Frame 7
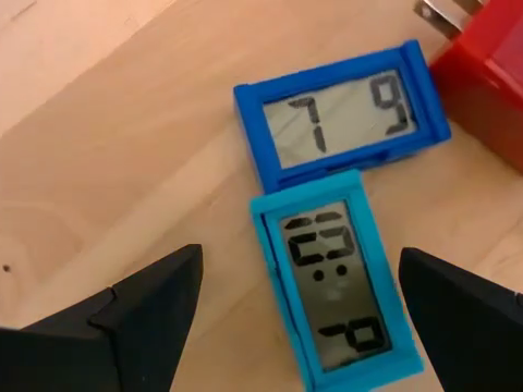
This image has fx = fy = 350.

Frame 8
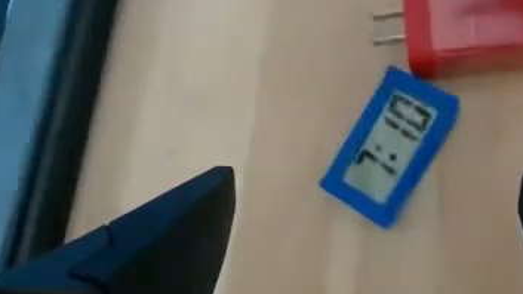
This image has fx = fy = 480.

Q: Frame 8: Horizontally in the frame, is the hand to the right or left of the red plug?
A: left
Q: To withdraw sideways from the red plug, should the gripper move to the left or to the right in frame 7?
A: left
